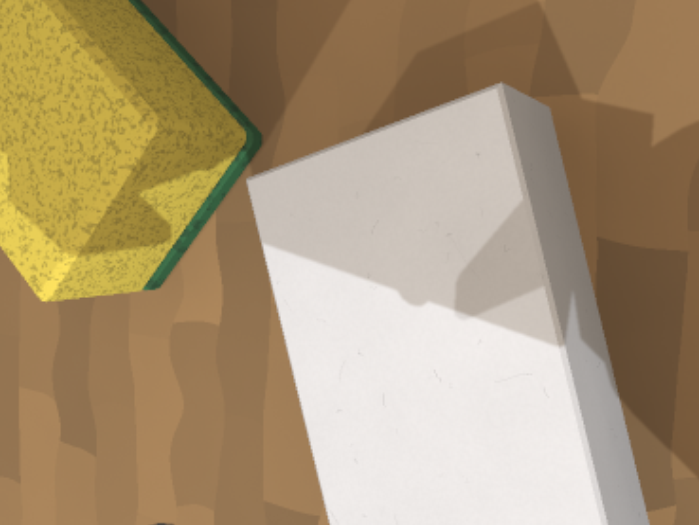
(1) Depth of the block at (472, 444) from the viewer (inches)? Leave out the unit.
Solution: 5.4
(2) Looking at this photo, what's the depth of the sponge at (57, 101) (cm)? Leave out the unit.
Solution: 17.6
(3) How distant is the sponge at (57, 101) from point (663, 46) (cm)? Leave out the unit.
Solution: 13.1
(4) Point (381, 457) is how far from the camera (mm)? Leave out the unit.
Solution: 147
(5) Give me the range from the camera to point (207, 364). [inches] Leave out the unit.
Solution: 8.3
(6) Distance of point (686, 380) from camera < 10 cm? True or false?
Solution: False.
